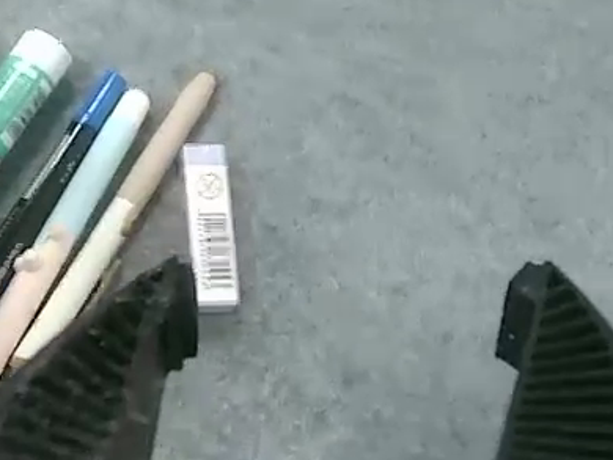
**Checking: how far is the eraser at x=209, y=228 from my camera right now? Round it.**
25cm

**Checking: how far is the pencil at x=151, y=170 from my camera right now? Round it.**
26cm

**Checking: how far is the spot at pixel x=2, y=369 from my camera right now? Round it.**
23cm

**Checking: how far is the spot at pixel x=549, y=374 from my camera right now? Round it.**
10cm

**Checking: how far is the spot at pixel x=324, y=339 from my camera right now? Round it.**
27cm

